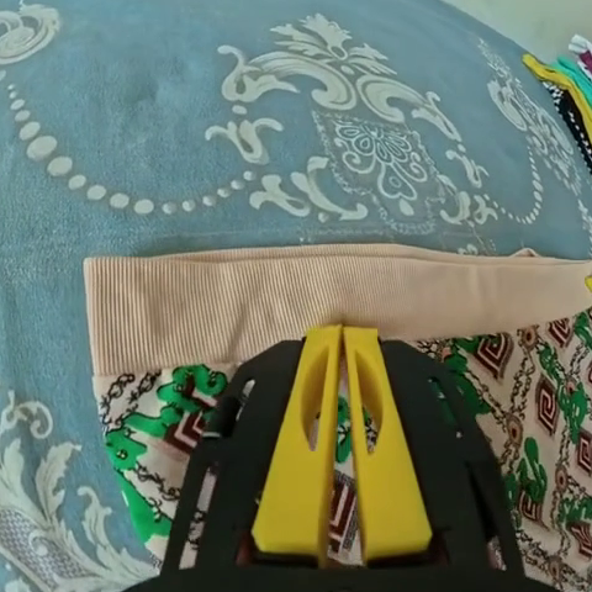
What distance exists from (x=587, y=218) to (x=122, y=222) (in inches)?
28.57

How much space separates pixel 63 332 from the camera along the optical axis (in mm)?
193

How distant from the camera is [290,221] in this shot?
27.3 centimetres

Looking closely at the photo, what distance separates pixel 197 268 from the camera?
22.2cm

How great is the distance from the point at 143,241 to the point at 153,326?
0.068 metres

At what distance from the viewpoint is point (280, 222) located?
27.0 cm

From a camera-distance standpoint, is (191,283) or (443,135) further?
(443,135)

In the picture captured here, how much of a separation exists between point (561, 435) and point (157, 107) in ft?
1.691

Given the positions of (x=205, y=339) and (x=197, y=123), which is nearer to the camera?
(x=205, y=339)

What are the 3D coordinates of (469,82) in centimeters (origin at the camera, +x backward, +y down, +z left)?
(-49.3, -38.0, -28.1)

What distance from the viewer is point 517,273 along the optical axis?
33.3 cm

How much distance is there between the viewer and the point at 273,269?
9.58 inches

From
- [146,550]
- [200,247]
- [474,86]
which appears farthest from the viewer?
[474,86]

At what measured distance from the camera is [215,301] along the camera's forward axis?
21.8cm

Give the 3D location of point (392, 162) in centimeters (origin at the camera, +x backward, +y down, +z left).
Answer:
(-34.1, -14.2, -9.7)

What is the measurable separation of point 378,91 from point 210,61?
0.196 m

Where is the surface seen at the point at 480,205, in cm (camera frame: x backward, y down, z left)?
(-37.3, -11.5, -21.6)

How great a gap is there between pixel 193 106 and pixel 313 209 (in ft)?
0.470

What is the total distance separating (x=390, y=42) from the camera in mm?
438

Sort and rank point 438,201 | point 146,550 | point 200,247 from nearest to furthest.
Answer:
point 146,550 → point 200,247 → point 438,201

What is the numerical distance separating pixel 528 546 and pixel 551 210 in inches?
18.91

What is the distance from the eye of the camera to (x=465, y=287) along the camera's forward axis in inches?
11.69
